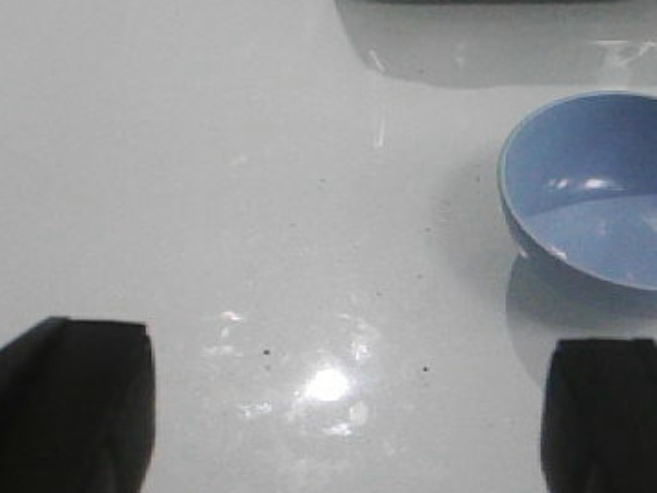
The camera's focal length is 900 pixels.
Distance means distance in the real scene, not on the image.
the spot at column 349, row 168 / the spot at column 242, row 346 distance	133mm.
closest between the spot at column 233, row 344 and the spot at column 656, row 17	The spot at column 233, row 344.
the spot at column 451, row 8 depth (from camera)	626mm.
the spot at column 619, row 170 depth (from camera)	494mm.
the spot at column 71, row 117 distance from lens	568mm.
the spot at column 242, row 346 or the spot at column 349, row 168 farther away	The spot at column 349, row 168.
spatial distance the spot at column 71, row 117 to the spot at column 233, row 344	207mm.
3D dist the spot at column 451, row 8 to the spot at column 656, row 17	141mm.
